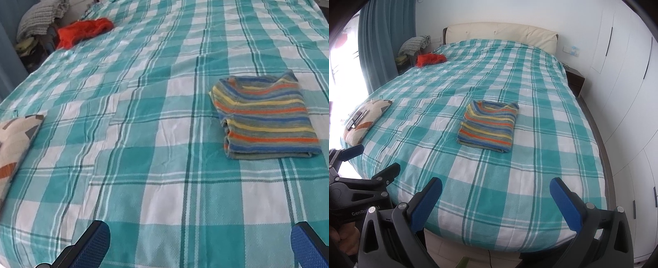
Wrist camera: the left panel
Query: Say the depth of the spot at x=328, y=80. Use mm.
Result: 468 mm.
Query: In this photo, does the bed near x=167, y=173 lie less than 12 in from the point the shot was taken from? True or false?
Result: false
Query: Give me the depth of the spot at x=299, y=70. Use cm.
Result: It's roughly 52.4 cm from the lens.
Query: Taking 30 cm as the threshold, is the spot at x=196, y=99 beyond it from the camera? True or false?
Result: true
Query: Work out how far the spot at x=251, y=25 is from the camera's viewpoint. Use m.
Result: Looks like 0.876 m.
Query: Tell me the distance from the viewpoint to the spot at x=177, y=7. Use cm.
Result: Approximately 126.4 cm.
